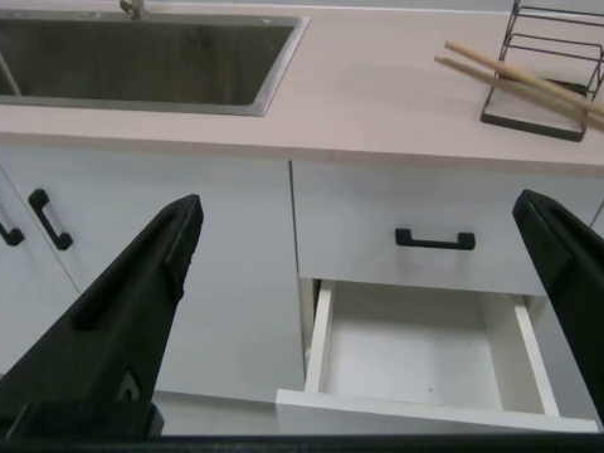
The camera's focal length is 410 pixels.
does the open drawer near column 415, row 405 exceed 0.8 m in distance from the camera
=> No.
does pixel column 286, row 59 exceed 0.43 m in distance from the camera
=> Yes.
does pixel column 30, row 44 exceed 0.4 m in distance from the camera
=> Yes.
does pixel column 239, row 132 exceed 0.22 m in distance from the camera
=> Yes.
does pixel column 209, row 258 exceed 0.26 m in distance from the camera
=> Yes.
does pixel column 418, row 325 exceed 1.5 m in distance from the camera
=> No.
